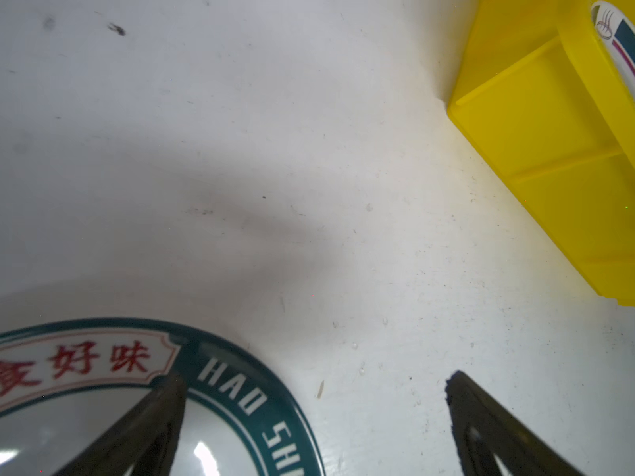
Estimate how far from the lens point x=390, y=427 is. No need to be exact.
164 mm
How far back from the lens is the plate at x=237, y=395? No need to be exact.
114 mm
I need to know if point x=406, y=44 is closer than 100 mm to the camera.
no
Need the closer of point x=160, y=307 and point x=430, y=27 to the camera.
point x=160, y=307
